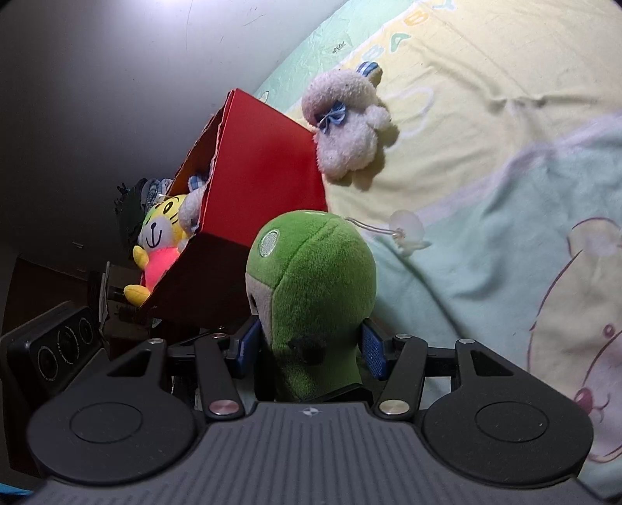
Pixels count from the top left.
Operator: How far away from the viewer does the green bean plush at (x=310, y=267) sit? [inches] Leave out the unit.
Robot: 4.8
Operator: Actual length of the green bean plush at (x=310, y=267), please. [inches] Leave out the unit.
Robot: 3.4
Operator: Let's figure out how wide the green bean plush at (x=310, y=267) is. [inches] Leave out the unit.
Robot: 2.2
